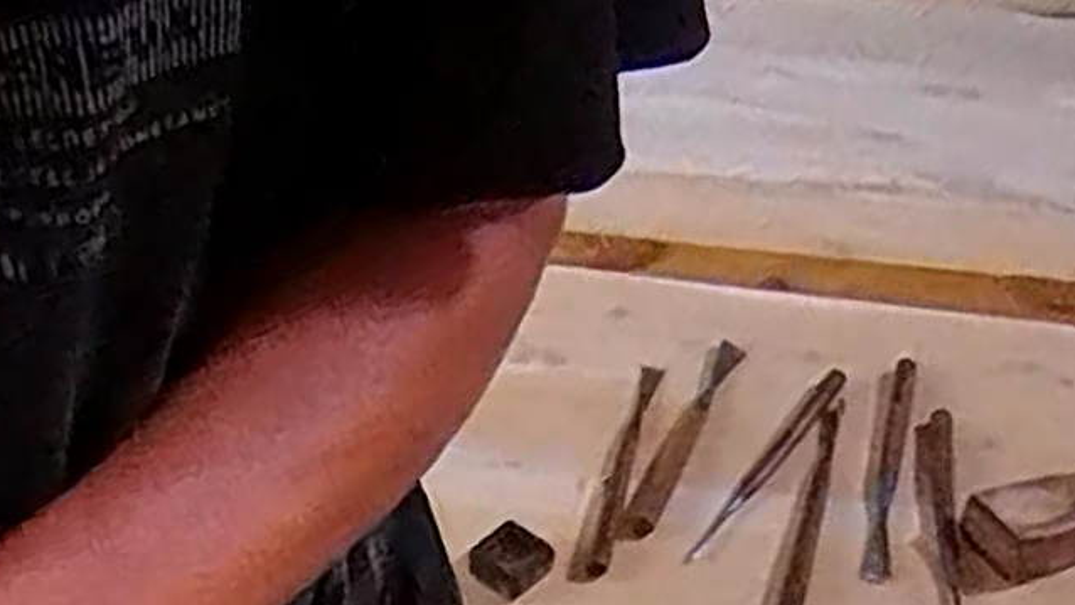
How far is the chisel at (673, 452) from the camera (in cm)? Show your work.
Opposite edges: (733, 343), (627, 540)
True size ≈ 18.5 cm
Size in the image = √((733 - 627)² + (540 - 343)²) = 224 px
Focal length ≈ 1250 px
Depth = focal length × true size / size in the image = 1250 × 18.5 / 224 = 103.2 cm
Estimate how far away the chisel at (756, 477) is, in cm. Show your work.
Opposite edges: (840, 369), (686, 563)
True size ≈ 19.8 cm
Size in the image = √((840 - 686)² + (563 - 369)²) = 248 px
Depth = focal length × true size / size in the image = 1250 × 19.8 / 248 = 99.8 cm
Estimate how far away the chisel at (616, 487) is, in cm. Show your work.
Opposite edges: (653, 367), (582, 582)
True size ≈ 18.2 cm
Size in the image = √((653 - 582)² + (582 - 367)²) = 226 px
Depth = focal length × true size / size in the image = 1250 × 18.2 / 226 = 100.7 cm
